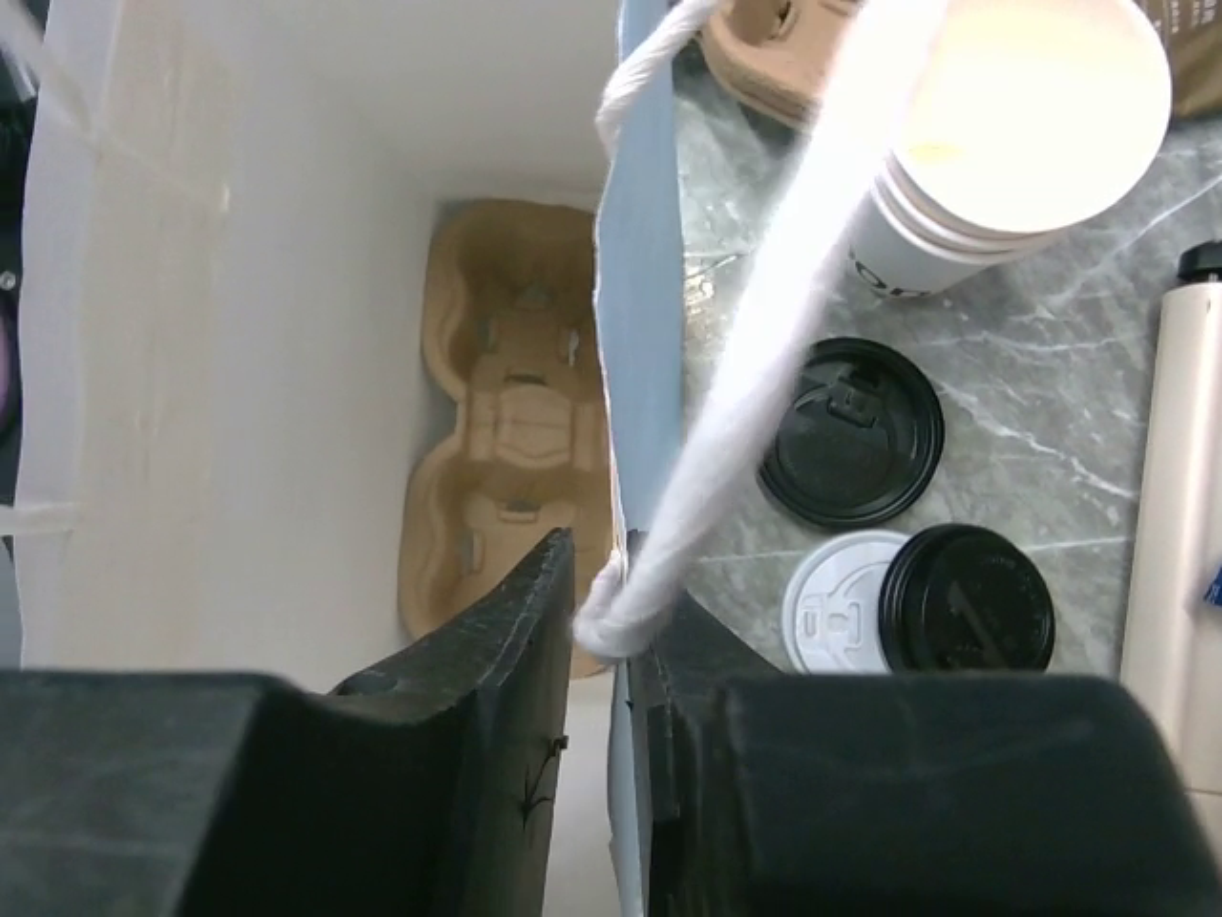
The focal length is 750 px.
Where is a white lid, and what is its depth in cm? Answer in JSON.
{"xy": [841, 602], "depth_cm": 35.4}
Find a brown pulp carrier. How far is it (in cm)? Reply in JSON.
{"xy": [501, 409], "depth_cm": 34.3}
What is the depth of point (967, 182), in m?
0.242
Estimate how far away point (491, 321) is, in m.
0.369
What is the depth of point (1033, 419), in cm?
37.3
